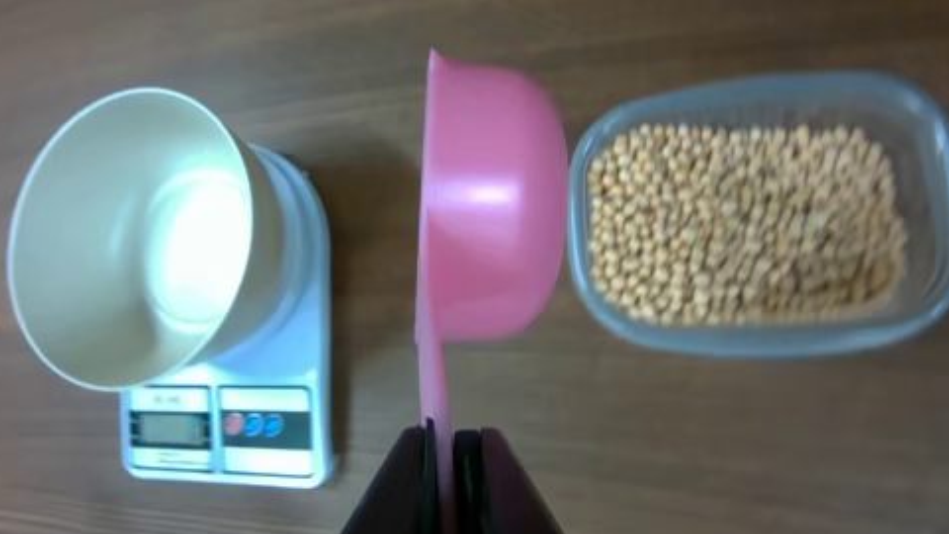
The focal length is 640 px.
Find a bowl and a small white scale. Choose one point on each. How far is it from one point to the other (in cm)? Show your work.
Bowl: pixel (866, 99), depth ≈ 27.7 cm
Small white scale: pixel (226, 424), depth ≈ 40.5 cm
Offset across the image ≈ 37.1 cm
Depth offset = 40.5 − 27.7 = 12.8 cm
Total distance = √(offset across the image² + depth offset²) = √(37.1² + 12.8²) = 39.2 cm
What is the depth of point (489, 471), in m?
0.077
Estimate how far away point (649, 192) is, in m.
0.303
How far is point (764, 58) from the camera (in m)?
0.359
